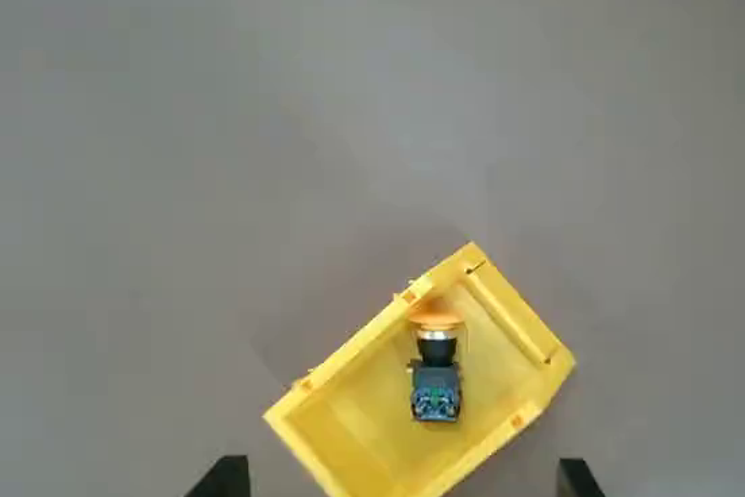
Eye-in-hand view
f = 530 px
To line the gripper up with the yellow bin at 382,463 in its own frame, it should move 3.6 centimetres to the left and 11.2 centimetres down.
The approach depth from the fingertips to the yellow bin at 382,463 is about 23.8 centimetres.
